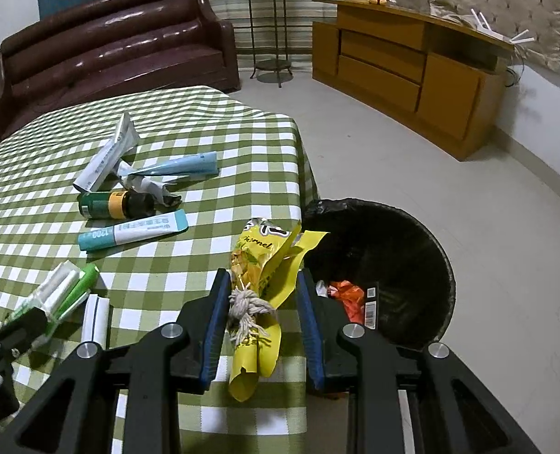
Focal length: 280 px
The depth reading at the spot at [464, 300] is 749 mm.
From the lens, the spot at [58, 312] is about 127 mm away.
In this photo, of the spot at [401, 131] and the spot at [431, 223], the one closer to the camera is the spot at [431, 223].
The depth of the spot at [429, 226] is 964 mm.
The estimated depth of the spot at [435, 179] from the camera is 1140 mm.
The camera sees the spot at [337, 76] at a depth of 1729 mm.
